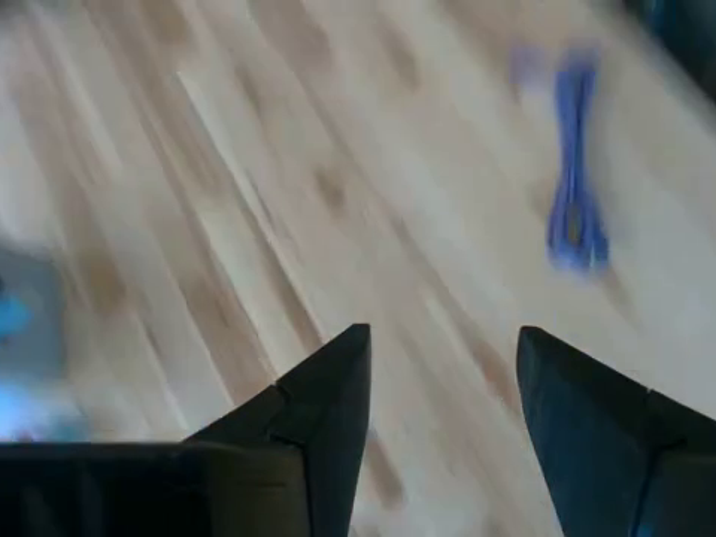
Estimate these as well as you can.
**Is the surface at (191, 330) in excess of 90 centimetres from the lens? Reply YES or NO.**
NO.

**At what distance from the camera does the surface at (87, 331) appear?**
Roughly 44.2 centimetres.

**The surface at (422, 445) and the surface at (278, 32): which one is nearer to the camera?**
The surface at (422, 445).

